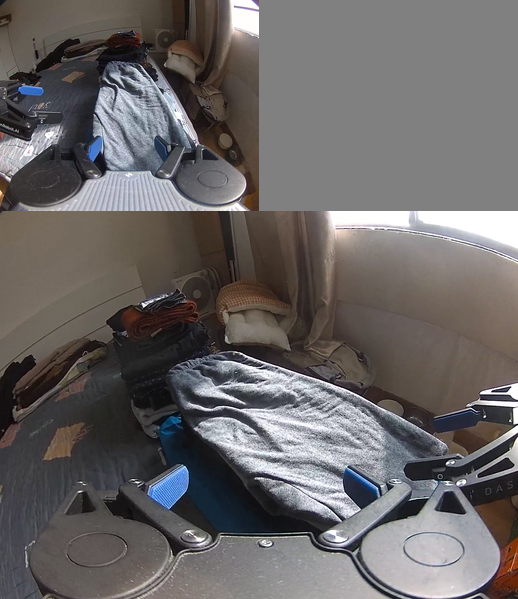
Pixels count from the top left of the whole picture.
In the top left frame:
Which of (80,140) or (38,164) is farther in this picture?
(80,140)

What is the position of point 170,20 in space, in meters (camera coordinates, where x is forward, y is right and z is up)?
(1.407, 0.647, 1.375)

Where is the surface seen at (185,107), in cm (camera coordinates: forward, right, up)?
(100.8, 51.6, 2.5)

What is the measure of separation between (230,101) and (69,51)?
1.87 m

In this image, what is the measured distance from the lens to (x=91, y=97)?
0.65 meters

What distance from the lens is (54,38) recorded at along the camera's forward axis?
1502 mm

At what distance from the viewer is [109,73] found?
0.47 meters

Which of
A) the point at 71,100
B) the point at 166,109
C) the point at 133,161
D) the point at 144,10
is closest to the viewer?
the point at 133,161

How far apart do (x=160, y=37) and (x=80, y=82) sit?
49.25 inches

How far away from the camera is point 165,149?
97 mm

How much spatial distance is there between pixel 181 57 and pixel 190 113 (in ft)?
1.76

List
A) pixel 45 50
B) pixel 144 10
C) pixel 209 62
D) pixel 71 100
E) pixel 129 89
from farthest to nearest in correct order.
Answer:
pixel 45 50 → pixel 144 10 → pixel 209 62 → pixel 71 100 → pixel 129 89

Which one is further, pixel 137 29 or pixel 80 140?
pixel 137 29

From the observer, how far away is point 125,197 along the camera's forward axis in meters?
0.04

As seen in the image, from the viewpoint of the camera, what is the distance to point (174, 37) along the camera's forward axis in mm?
1374

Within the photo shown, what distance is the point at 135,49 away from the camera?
1.970ft

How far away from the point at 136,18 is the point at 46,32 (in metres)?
1.59

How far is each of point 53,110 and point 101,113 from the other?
0.45m

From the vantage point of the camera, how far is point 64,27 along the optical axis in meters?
1.44

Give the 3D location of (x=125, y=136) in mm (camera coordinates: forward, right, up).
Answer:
(290, -9, -62)

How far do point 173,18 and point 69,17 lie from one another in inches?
63.50

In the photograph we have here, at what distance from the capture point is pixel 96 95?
25.73 inches

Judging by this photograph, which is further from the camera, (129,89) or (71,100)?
(71,100)
